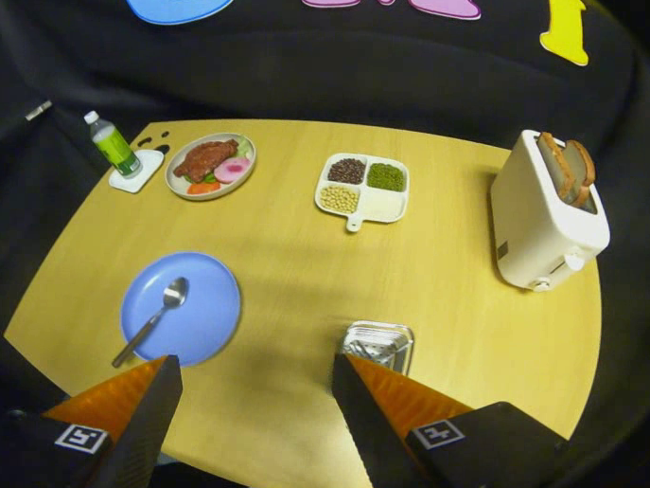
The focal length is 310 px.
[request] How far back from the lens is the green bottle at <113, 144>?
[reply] 20.7 inches
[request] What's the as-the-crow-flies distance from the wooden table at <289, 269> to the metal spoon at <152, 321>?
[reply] 9.0 inches
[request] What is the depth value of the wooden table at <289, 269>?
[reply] 18.4 inches
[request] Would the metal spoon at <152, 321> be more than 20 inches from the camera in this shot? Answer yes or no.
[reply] no
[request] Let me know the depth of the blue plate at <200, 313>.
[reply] 16.4 inches
